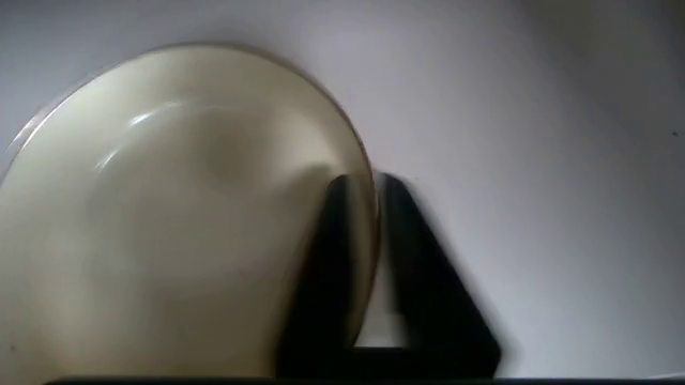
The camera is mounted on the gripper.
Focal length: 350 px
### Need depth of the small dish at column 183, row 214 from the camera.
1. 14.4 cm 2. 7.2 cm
1. 14.4 cm

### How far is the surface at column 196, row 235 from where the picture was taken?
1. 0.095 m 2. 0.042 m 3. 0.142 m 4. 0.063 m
3. 0.142 m

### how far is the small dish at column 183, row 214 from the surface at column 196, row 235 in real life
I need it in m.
0.011 m.

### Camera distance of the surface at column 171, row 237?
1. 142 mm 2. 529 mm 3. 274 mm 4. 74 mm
1. 142 mm

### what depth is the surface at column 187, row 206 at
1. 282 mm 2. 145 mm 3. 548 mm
2. 145 mm

